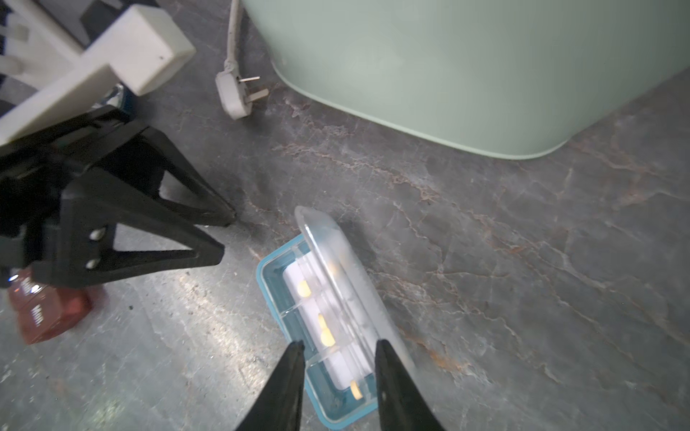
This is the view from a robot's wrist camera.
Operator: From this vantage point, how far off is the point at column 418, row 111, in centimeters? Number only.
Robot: 14.8
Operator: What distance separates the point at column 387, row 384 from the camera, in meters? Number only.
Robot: 0.072
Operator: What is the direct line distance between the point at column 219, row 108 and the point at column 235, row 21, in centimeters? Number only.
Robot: 7.7
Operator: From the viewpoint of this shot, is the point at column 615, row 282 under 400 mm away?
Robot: Yes.
